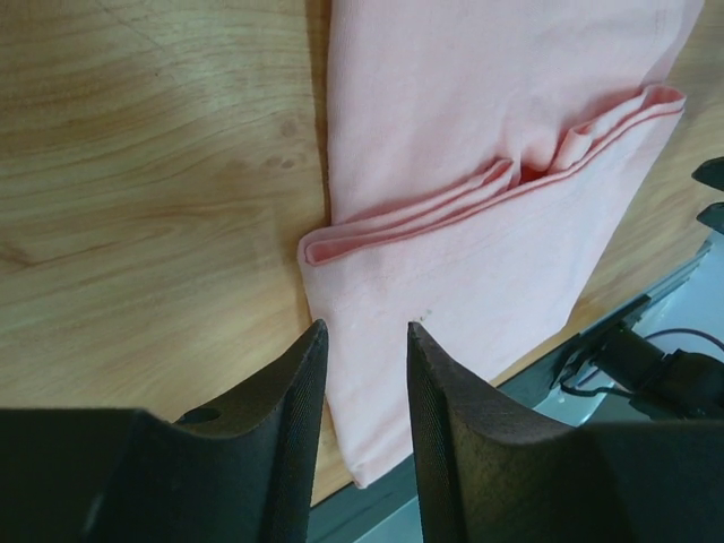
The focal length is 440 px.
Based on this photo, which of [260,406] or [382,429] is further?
[382,429]

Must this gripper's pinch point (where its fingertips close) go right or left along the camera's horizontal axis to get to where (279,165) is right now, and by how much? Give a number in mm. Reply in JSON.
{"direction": "left", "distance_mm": 27}

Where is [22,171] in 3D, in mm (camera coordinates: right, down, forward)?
(-79, -24, 99)

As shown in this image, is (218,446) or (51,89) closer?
(218,446)

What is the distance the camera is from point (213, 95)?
11.4 centimetres

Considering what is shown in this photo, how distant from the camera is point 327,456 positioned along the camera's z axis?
0.283 meters

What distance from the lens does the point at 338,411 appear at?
0.221 metres

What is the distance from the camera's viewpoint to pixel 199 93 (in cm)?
11.2

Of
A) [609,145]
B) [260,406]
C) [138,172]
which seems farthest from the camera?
[609,145]

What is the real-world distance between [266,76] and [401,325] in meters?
0.123

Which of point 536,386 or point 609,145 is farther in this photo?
point 536,386

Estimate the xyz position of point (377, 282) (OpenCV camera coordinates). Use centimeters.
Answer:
(0.3, 0.3, 17.2)

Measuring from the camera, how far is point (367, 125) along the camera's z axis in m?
0.140

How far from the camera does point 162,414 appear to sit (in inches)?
6.71

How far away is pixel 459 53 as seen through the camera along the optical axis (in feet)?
0.467

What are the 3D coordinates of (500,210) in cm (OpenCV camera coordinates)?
(5.6, -2.7, 18.9)

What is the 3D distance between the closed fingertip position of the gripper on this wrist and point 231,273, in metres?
0.051

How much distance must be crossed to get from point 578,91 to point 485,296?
0.109 m

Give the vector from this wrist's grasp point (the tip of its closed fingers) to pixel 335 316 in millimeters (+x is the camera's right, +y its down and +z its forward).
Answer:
(-12, -4, 22)

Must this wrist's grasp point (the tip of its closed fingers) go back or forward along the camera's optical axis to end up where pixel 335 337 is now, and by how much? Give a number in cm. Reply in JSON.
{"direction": "forward", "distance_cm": 3.1}

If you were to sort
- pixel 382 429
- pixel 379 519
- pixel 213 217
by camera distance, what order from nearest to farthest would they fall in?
pixel 213 217 < pixel 382 429 < pixel 379 519

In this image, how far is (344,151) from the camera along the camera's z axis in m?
0.143

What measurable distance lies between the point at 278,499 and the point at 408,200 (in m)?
0.118

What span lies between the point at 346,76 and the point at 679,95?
8.27 inches

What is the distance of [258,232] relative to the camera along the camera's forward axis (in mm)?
148

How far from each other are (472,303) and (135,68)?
18.5 cm
